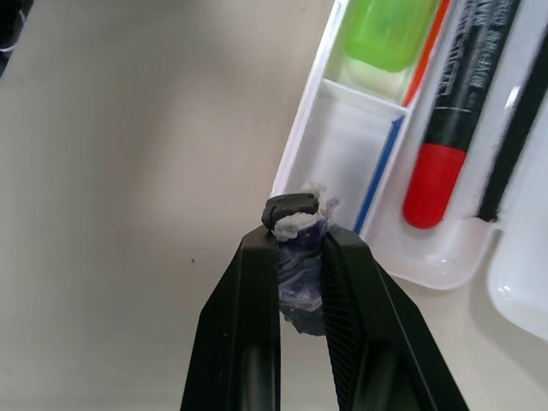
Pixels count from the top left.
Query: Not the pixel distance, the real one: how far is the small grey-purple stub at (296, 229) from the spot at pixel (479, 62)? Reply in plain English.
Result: Looks like 10.3 centimeters.
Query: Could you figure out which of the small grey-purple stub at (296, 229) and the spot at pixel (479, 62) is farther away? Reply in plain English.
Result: The spot at pixel (479, 62) is further away.
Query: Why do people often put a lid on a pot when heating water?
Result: A lid keeps the heat in, so the water boils faster.
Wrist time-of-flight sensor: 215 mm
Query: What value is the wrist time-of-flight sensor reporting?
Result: The wrist time-of-flight sensor is reporting 215 mm.
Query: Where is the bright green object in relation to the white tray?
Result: In the white tray
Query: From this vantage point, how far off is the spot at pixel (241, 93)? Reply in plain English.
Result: Its depth is about 15.1 centimeters.
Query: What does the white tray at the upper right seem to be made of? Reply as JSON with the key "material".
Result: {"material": "plastic"}
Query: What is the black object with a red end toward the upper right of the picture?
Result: A marker pen
